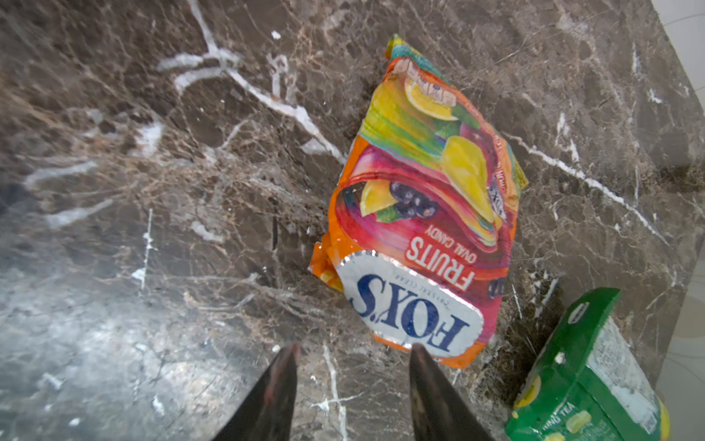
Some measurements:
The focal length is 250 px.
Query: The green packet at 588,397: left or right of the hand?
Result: Right.
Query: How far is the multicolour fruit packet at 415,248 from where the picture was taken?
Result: 109 mm.
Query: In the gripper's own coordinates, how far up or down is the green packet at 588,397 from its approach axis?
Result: 96 mm down.
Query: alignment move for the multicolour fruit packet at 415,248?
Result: 29 mm right, 27 mm up.
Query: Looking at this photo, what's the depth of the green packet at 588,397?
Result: 173 mm.
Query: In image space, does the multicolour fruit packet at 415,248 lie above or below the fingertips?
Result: Above.
